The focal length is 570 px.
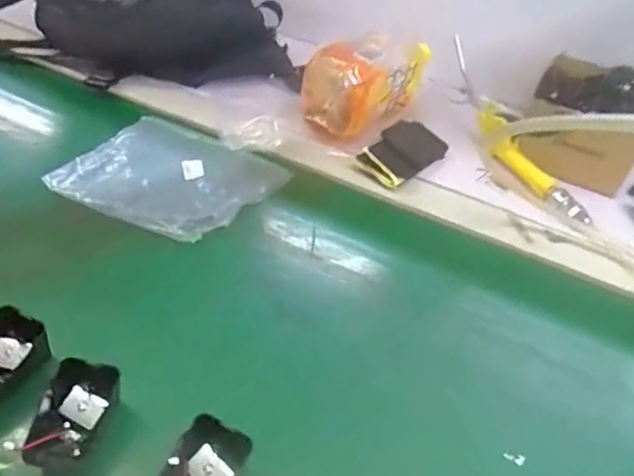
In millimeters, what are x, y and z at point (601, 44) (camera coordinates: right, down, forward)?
(562, -382, 1117)

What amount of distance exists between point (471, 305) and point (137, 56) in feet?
1.777

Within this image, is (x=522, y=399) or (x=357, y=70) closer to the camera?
(x=522, y=399)

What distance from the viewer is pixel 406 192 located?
1.946 feet

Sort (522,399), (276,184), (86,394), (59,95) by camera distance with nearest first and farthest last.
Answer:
(86,394), (522,399), (276,184), (59,95)

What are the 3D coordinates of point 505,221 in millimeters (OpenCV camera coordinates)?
(193, -17, 580)

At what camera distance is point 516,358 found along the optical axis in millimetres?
481

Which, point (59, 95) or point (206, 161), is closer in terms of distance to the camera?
point (206, 161)

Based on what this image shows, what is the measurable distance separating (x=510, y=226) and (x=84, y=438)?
1.411ft

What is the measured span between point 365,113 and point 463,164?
0.126 meters

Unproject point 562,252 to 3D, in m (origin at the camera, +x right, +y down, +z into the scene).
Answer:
(0.241, 0.014, 0.556)

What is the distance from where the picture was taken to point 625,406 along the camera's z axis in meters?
0.442

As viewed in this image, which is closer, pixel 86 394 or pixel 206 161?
pixel 86 394

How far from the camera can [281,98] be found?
70.3 centimetres

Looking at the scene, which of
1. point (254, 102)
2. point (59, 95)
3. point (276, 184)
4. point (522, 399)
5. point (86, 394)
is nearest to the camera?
point (86, 394)

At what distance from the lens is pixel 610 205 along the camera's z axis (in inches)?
23.88

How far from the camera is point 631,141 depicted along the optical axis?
596mm

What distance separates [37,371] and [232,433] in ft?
0.493

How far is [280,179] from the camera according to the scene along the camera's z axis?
600mm

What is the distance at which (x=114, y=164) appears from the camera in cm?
59.0

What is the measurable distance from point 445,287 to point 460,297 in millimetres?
16

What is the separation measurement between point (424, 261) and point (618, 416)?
0.646ft

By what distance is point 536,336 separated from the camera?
0.484 metres
